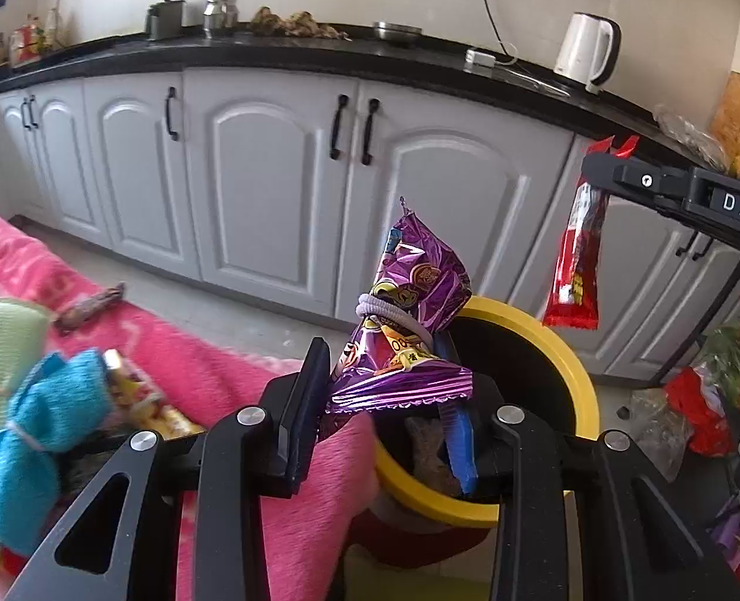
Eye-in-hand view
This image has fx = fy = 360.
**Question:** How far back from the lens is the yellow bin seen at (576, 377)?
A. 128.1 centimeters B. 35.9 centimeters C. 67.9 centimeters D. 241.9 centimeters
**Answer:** B

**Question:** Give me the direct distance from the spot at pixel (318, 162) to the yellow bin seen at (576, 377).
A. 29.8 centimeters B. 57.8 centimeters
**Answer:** B

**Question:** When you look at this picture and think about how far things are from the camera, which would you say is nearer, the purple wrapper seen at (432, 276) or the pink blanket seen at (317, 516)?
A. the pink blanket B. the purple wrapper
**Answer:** B

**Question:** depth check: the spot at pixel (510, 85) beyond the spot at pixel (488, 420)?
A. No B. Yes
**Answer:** B

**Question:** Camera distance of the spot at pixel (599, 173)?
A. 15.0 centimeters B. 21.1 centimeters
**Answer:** A

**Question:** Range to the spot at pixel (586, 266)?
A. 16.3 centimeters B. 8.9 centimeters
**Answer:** A

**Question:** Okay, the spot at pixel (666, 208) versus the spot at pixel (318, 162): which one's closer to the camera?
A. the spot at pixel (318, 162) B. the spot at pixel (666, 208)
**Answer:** B

